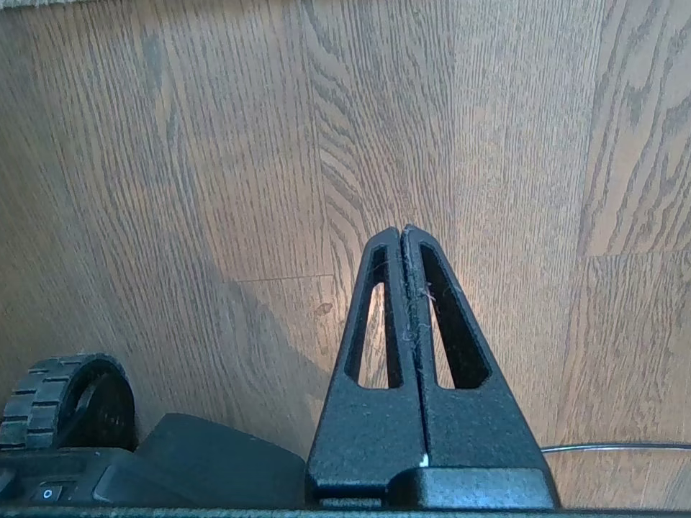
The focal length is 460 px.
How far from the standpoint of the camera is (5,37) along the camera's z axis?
415mm

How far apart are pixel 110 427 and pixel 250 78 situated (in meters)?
0.392

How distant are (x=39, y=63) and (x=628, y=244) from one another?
58.0cm

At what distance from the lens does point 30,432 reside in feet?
1.412

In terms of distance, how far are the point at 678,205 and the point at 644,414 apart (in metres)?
0.257

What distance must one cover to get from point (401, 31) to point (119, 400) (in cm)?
47.6

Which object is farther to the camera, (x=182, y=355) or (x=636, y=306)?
(x=182, y=355)

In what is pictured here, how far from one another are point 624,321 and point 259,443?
16.91 inches

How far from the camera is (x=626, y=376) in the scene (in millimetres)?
514

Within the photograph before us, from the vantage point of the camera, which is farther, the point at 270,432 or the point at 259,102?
the point at 270,432

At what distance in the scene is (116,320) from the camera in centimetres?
52.7

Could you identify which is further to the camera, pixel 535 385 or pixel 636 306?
pixel 535 385

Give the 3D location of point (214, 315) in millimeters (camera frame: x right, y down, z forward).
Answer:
(-144, 62, 517)

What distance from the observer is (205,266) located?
0.494 metres

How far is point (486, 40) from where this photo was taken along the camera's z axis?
39.3 cm

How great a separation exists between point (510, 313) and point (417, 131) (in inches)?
8.57

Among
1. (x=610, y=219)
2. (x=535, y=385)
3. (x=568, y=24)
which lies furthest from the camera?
(x=535, y=385)

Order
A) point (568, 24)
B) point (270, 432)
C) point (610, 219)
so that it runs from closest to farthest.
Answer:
point (568, 24)
point (610, 219)
point (270, 432)

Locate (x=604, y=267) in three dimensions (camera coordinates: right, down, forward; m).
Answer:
(0.266, 0.009, 0.464)

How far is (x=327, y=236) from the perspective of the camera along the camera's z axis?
1.548 ft

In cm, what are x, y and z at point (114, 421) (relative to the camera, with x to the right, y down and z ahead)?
(-25.0, 17.6, 51.1)

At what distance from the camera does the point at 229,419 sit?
1.879 ft

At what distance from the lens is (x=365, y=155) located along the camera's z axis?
17.22 inches
